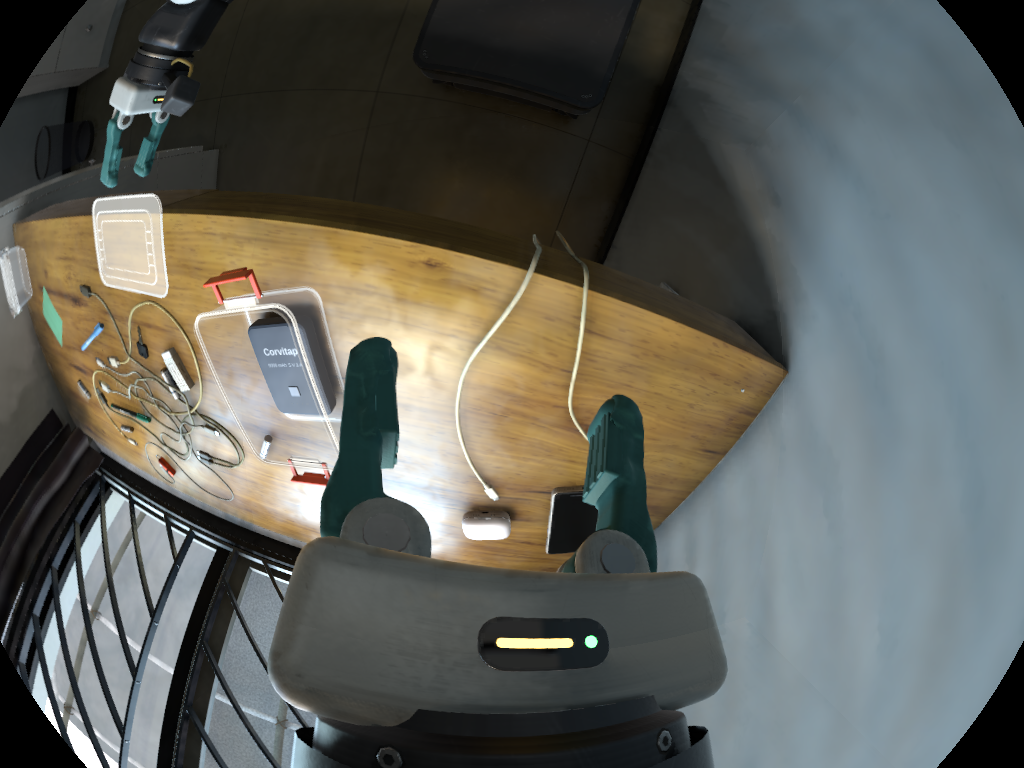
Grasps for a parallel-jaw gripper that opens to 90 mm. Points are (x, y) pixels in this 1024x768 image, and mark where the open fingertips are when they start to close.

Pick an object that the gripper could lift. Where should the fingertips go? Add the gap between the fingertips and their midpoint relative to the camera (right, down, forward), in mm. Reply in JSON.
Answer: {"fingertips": [[163, 342], [194, 393]], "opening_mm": 74, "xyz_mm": [-391, -18, 270]}

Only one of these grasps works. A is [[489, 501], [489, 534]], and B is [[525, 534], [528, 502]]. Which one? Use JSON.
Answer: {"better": "A", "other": "misses"}

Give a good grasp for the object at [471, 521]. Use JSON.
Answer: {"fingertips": [[456, 507], [513, 530]]}

